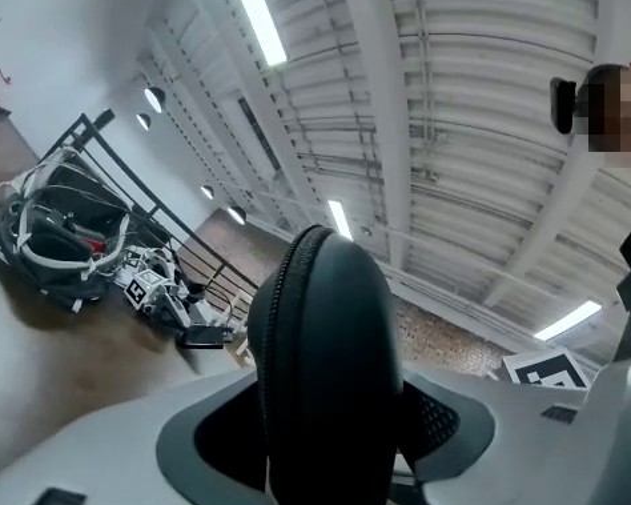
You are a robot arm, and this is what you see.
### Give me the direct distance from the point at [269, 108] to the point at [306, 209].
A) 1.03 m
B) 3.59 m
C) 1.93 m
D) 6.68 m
C) 1.93 m

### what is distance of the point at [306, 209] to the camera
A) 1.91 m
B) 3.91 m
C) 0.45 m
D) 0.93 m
B) 3.91 m

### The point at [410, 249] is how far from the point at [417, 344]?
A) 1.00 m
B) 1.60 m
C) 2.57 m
B) 1.60 m

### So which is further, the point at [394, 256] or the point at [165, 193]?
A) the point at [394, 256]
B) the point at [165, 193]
B) the point at [165, 193]

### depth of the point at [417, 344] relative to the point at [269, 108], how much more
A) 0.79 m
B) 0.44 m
B) 0.44 m

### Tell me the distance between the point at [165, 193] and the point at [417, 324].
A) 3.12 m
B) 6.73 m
B) 6.73 m

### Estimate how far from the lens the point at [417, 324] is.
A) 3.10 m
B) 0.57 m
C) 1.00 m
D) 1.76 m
A) 3.10 m

